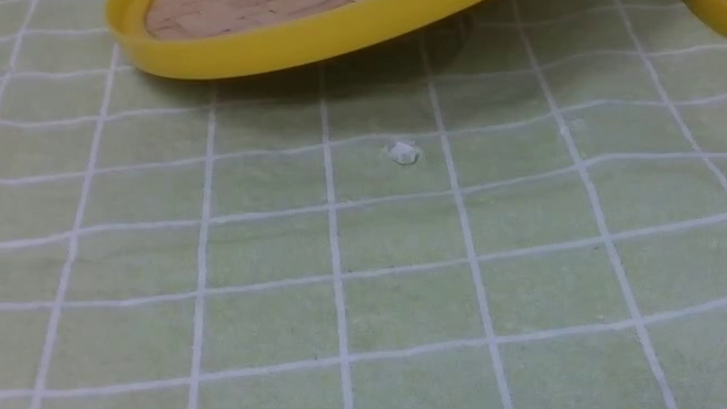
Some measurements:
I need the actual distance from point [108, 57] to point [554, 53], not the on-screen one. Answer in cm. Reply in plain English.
The straight-line distance between point [108, 57] and point [554, 53] is 20.8 cm.

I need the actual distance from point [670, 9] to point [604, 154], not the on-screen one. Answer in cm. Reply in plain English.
The straight-line distance between point [670, 9] and point [604, 154] is 12.2 cm.

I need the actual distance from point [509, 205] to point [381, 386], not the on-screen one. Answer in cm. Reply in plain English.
The straight-line distance between point [509, 205] and point [381, 386] is 9.6 cm.

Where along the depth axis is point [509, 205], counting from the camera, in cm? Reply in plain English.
Point [509, 205] appears at a camera distance of 36.5 cm.

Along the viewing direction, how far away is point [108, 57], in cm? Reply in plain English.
Point [108, 57] is at a depth of 47.8 cm.

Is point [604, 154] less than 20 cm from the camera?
No

